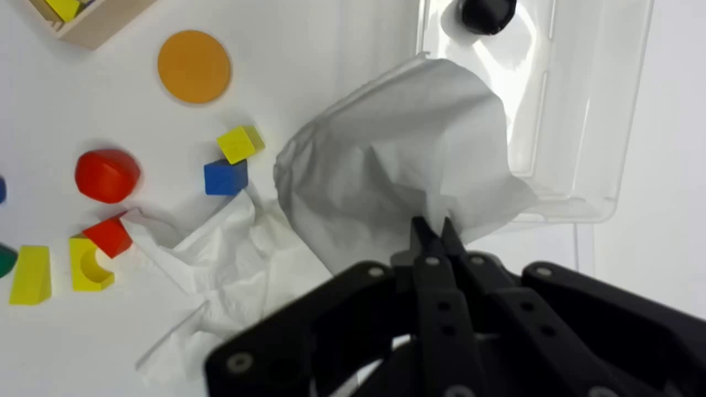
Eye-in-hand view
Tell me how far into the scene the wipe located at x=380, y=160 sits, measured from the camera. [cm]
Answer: 16.1 cm
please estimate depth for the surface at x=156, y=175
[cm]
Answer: 44.8 cm
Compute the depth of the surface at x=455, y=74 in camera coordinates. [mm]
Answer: 168 mm
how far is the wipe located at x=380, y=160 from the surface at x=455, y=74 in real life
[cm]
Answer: 4.8 cm
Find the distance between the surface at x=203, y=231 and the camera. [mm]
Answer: 409 mm
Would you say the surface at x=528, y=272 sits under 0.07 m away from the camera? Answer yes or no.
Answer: No
